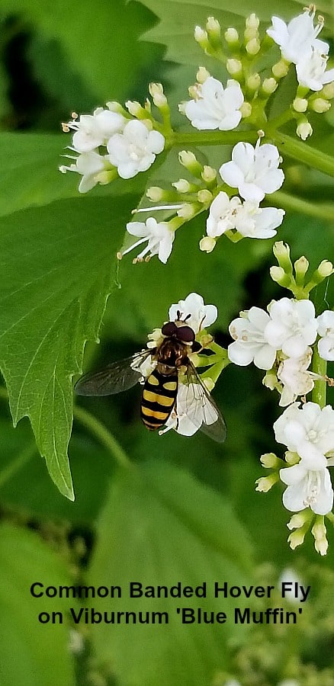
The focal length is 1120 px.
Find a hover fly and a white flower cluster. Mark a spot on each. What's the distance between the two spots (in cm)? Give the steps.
Hover fly: at (163, 382), depth: about 11.8 cm
White flower cluster: at (225, 208), depth: about 10.8 cm
Difference across the image: about 1.8 cm
Depth difference = 11.8 - 10.8 = 1.0 cm
Straight-line distance = sqrt(difference across the image^2 + depth difference^2) = sqrt(1.8^2 + 1.0^2) = 2.1 cm
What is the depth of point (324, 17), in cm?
12.7
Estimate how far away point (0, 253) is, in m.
0.114
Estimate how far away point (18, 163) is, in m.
0.127
